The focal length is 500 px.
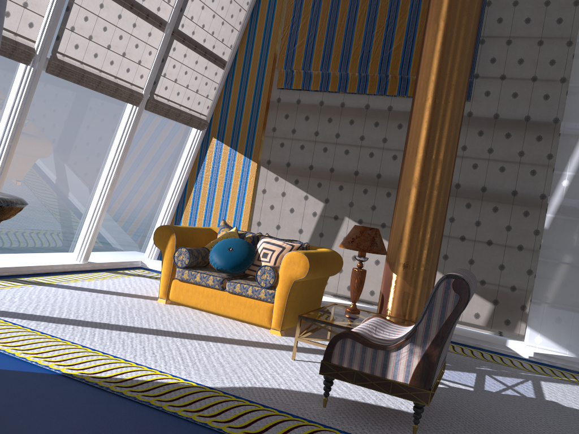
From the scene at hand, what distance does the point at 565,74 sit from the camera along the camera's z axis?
230 inches

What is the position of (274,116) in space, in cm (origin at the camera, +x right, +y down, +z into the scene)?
(-37, -153, 723)

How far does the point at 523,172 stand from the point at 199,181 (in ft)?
14.8

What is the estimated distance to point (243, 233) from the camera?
5.60 meters

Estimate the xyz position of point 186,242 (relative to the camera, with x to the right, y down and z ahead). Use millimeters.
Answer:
(-1218, 219, 5387)

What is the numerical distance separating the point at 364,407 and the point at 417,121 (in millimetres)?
2685

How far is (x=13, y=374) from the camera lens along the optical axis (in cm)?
292

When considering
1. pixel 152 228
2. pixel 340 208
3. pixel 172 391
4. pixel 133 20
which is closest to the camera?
pixel 172 391

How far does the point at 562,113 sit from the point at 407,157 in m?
2.40

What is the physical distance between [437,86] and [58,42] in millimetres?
3705

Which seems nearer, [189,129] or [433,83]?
[433,83]

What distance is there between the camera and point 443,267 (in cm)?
628

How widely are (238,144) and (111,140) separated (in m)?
23.9

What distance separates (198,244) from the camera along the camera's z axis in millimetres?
5584

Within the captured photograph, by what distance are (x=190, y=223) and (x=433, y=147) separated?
168 inches

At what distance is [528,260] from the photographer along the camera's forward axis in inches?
233

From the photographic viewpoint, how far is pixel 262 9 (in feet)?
24.1

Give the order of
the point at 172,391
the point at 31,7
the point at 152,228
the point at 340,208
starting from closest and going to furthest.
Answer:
1. the point at 172,391
2. the point at 31,7
3. the point at 340,208
4. the point at 152,228

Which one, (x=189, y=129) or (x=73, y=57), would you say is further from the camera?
(x=189, y=129)

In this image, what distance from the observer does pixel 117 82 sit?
5.78 m

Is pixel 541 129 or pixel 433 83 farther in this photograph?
pixel 541 129

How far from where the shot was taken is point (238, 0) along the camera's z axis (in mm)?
7062

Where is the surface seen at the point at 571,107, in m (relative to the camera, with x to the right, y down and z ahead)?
(3.07, -1.30, 5.67)
